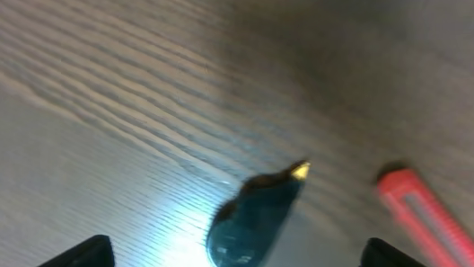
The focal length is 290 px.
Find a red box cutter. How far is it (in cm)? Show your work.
Location: (461, 262)
Edge pixels: (429, 259), (462, 230)
Apparent span = sqrt((462 - 429)^2 + (259 - 230)^2) = 44 px
Actual span: about 3.1 cm
Depth = focal length * actual span / apparent span = 290 * 3.1 / 44 = 20.4 cm
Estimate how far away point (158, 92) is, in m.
0.212
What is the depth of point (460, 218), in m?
0.209
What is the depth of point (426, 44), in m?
0.195
